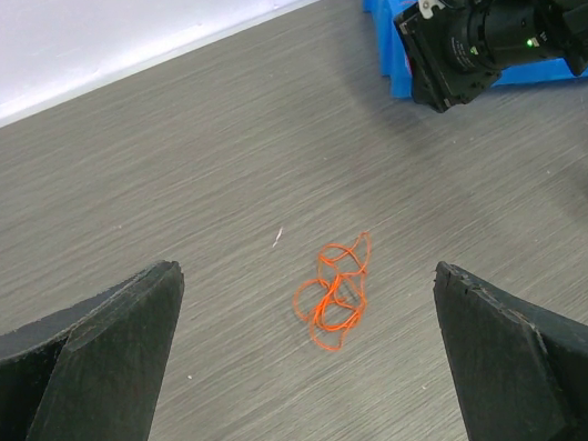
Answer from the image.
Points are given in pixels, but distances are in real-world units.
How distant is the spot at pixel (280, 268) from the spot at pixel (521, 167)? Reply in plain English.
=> Somewhere around 29.1 cm.
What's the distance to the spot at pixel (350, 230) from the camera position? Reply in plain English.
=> Approximately 45.5 cm.
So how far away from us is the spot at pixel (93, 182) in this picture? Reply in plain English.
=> Close to 51.7 cm.
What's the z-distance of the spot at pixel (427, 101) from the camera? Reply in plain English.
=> The depth is 44.2 cm.
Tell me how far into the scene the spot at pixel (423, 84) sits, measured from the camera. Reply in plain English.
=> Close to 42.6 cm.
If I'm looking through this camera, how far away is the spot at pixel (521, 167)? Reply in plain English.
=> The spot at pixel (521, 167) sits about 47.3 cm away.
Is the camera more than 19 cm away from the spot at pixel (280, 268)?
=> Yep
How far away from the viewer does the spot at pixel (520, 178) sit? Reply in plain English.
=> The depth is 46.6 cm.
